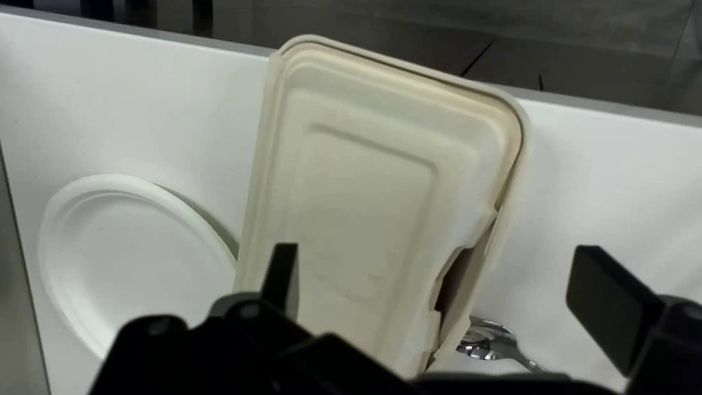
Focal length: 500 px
The estimated depth of the shiny metal spoon near [492, 340] from the camera is 34.8 cm.
The estimated depth of the beige clamshell box near [362, 204] from the camera is 28.0 cm.
The estimated depth of the white plate near [134, 258] from the camera is 45.0 cm.
The estimated depth of point [285, 235] from the camera is 30.2 cm.
The estimated depth of point [33, 191] from the camera is 46.5 cm.
The estimated depth of point [535, 126] from the camera is 30.7 cm.
As for point [122, 119] and point [634, 184], the farther away is point [122, 119].
The camera sees point [268, 88] at a depth of 29.7 cm.
